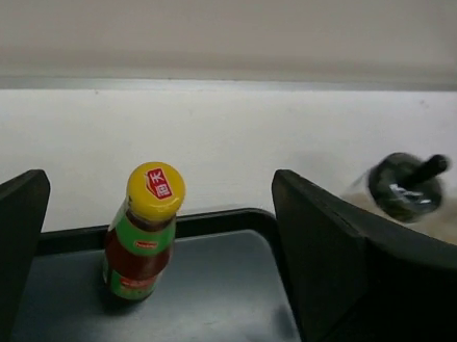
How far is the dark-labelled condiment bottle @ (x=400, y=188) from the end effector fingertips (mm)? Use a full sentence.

Measured from the fingertips, the dark-labelled condiment bottle @ (x=400, y=188) is 295 mm away.

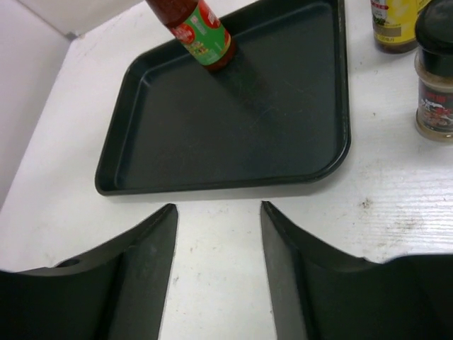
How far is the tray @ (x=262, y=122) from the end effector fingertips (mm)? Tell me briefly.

Measured from the fingertips, the tray @ (x=262, y=122) is 176 mm away.

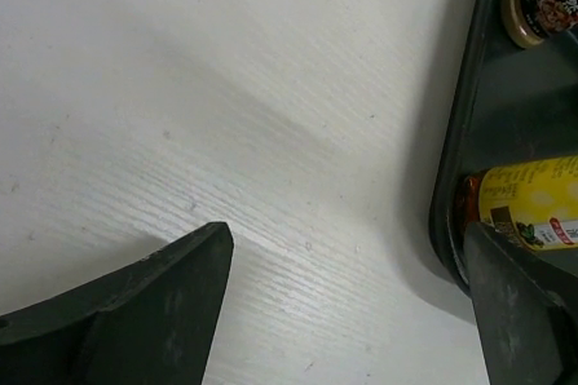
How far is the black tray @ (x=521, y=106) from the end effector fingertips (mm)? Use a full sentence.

Measured from the fingertips, the black tray is 203 mm away.

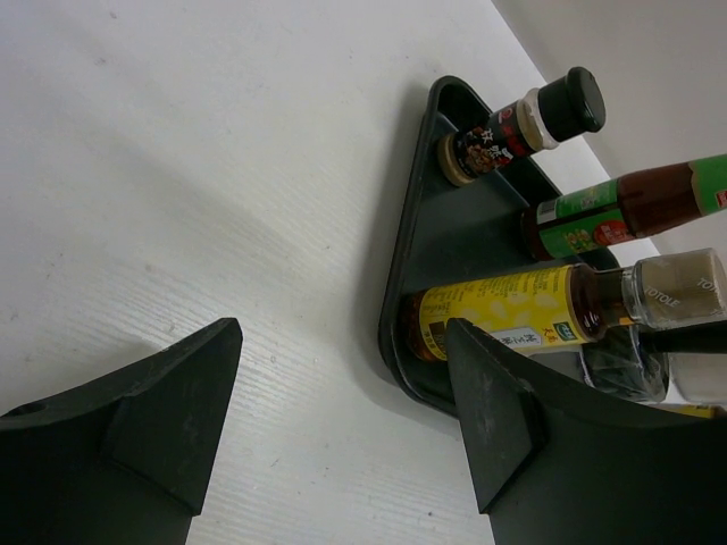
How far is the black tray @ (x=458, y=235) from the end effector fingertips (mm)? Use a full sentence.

Measured from the fingertips, the black tray is 201 mm away.

